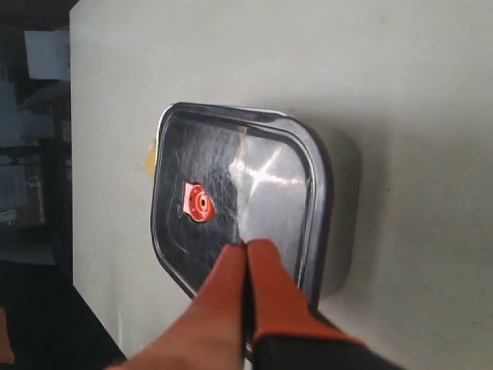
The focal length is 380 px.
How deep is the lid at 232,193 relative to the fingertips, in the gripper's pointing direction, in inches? 6.0 in.
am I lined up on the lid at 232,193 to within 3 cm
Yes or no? No
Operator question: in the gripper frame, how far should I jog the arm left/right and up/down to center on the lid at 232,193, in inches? 0.4 in to the left; 1.6 in down.
